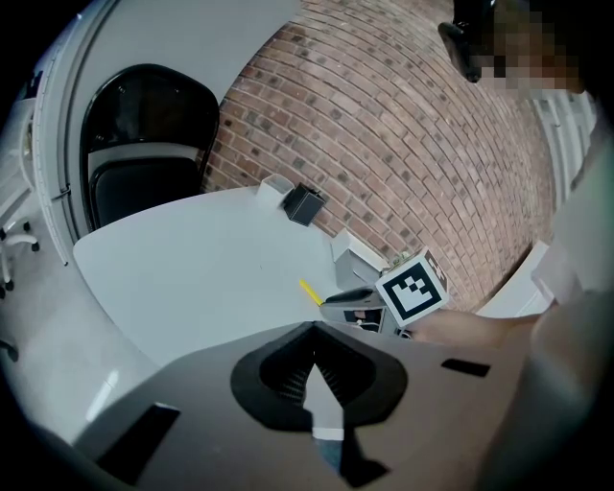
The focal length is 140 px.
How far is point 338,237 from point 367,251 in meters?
0.126

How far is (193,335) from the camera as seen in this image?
114mm

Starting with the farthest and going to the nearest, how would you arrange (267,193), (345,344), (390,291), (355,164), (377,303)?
(355,164)
(267,193)
(377,303)
(390,291)
(345,344)

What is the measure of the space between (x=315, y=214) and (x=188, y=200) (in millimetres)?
386

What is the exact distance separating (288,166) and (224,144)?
12.29 inches

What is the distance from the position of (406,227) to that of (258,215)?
24.40 inches

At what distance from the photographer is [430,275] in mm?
130

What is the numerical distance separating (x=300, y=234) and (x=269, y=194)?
6.83 inches

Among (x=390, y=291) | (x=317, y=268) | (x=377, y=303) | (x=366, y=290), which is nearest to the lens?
(x=390, y=291)

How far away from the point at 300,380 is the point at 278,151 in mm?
650

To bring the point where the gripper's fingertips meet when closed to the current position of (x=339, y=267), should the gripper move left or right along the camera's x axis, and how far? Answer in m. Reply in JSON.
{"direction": "right", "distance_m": 0.079}

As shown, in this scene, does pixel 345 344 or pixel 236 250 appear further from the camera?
pixel 236 250

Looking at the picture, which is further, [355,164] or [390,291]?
[355,164]

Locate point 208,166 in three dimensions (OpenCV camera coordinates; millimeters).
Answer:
(-472, -384, 547)

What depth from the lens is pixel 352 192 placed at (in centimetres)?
55.4

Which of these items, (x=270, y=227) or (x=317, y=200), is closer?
(x=270, y=227)

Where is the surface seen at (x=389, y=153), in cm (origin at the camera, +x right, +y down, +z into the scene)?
(31.5, -36.7, 46.4)

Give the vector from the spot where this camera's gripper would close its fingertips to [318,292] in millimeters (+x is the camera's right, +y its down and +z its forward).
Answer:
(13, 41, 192)

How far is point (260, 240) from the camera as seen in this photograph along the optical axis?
310 millimetres

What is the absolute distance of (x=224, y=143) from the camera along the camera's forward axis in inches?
19.58

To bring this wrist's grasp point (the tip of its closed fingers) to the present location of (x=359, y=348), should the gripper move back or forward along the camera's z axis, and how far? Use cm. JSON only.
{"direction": "back", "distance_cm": 4.7}

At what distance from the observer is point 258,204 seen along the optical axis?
43.3 centimetres

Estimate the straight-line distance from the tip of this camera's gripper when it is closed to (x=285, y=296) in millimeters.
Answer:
139

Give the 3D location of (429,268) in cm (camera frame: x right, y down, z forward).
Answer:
(13.2, 2.3, 13.1)

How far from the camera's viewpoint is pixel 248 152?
1.692 ft

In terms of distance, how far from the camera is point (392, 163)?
47.9 centimetres

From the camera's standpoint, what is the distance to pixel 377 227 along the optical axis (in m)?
0.607
